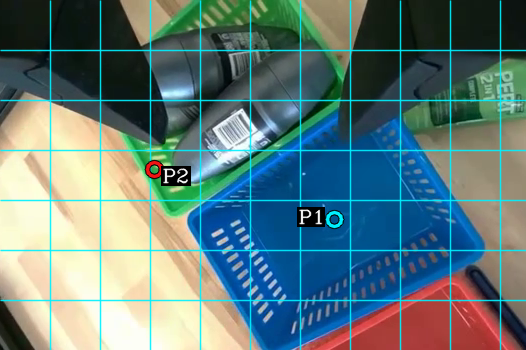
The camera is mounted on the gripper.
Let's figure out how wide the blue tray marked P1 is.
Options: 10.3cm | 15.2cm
15.2cm
